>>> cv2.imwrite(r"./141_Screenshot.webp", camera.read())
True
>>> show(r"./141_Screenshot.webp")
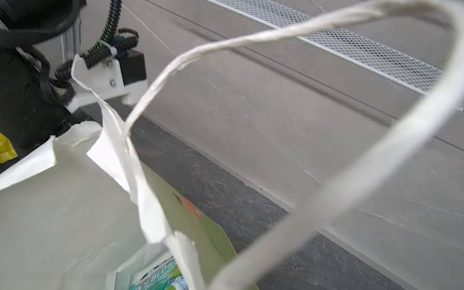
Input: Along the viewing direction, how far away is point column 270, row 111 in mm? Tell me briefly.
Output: 526mm or so.
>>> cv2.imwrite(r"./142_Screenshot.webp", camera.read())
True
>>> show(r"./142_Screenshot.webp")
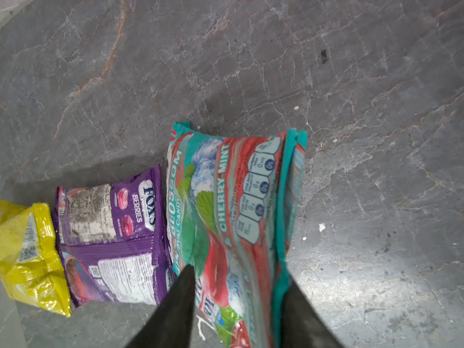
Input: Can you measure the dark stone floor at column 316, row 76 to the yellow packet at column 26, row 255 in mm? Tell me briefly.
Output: Around 331mm, point to point.
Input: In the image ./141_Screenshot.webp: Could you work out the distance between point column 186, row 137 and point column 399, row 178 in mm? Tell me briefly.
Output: Just about 427mm.
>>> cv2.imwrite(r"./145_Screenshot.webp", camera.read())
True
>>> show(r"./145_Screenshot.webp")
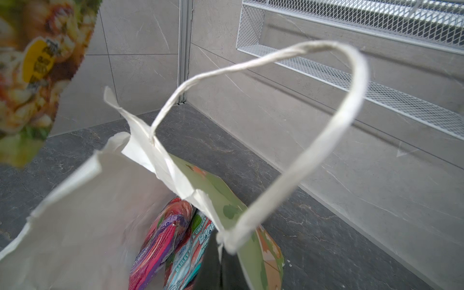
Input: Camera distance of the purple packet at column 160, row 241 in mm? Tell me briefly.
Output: Roughly 189mm.
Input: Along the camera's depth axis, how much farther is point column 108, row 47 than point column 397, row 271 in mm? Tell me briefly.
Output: About 153mm.
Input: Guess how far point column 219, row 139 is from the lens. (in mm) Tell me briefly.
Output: Somewhere near 597mm.
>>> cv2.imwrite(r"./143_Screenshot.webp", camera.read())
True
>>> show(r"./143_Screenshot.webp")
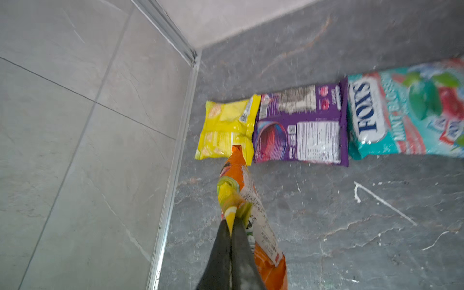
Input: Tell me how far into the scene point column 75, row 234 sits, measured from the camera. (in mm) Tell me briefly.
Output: That's 288mm.
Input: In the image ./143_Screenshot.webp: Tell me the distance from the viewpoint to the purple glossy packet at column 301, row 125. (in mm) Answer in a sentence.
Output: The camera is 256mm from the purple glossy packet at column 301, row 125.
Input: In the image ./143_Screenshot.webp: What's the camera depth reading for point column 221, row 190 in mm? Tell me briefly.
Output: About 106mm from the camera.
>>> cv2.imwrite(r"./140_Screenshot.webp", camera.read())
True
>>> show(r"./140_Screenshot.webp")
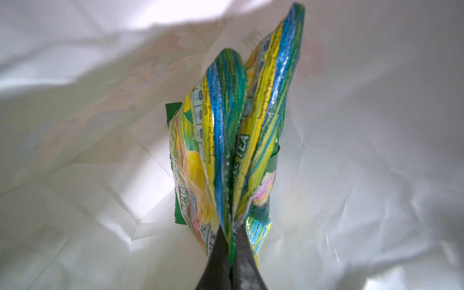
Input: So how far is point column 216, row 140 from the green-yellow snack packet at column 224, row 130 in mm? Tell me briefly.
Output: Roughly 5mm.
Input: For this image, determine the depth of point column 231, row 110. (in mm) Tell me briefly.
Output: It's about 72mm away.
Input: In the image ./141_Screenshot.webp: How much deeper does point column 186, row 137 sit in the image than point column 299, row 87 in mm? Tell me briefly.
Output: Looks like 153mm.
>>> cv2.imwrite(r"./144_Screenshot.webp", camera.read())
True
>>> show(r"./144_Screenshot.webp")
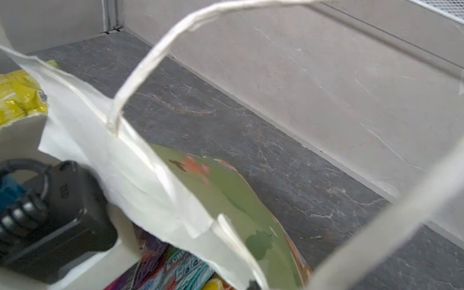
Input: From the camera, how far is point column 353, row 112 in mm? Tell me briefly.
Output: About 486mm.
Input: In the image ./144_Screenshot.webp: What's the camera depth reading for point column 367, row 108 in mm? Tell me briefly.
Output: Estimated at 468mm.
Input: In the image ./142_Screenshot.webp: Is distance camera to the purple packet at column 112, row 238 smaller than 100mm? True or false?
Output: false
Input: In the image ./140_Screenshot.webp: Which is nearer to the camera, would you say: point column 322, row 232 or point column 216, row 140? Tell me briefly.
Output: Point column 216, row 140 is in front.
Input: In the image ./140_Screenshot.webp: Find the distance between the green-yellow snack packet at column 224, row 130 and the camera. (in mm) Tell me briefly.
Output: It's 72mm away.
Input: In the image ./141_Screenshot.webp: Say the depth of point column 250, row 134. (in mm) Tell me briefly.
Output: Roughly 560mm.
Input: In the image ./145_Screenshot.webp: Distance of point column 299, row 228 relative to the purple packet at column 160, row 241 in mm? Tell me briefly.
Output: ~344mm
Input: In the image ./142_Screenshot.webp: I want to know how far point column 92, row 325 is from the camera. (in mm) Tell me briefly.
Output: Depth: 269mm.
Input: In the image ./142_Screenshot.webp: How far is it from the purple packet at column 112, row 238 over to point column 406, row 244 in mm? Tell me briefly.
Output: My estimate is 241mm.
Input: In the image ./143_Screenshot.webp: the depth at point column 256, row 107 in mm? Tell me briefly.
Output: 311mm from the camera.
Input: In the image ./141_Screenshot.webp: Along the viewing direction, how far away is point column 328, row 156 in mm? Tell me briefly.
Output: Looks like 505mm.
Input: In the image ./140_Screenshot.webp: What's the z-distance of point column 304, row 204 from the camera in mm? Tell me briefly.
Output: About 181mm.
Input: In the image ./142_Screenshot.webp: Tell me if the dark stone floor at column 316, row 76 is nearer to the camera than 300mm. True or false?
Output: true
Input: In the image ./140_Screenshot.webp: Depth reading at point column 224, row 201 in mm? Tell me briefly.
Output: About 70mm from the camera.
